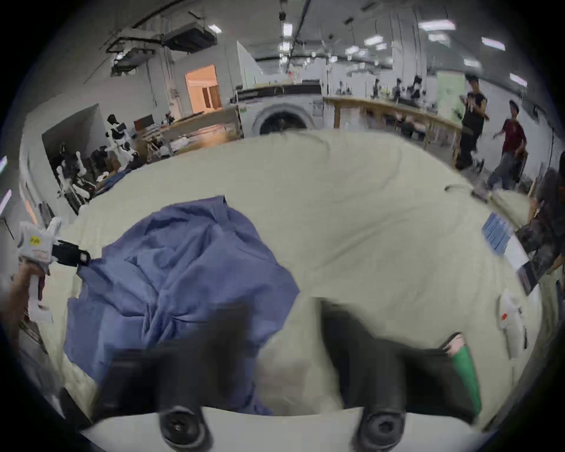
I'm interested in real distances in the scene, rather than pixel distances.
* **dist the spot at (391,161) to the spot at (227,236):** 20in
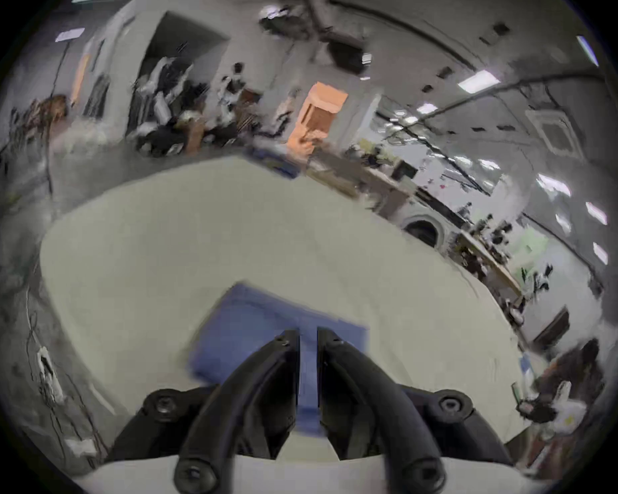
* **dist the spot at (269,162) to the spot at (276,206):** 15in
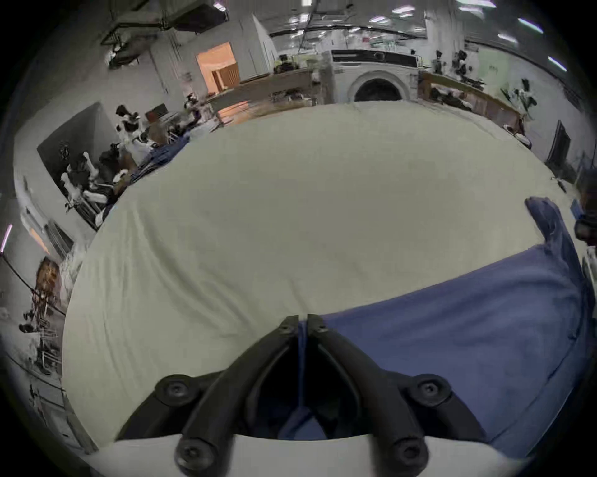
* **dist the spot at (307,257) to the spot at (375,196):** 5in
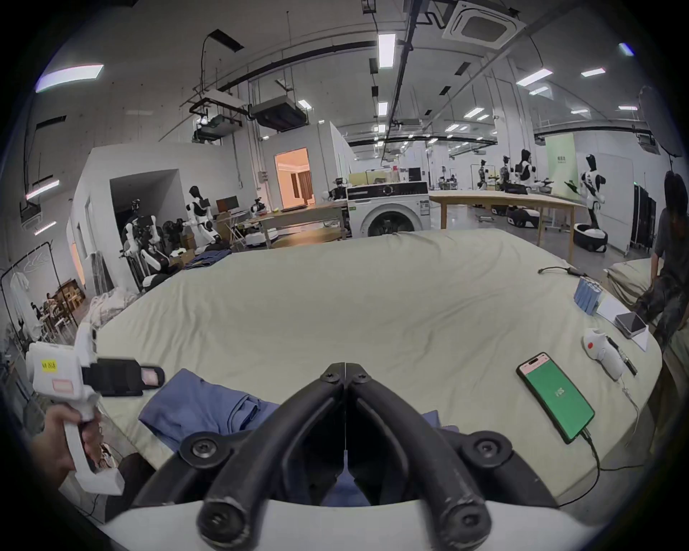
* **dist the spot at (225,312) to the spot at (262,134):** 276in
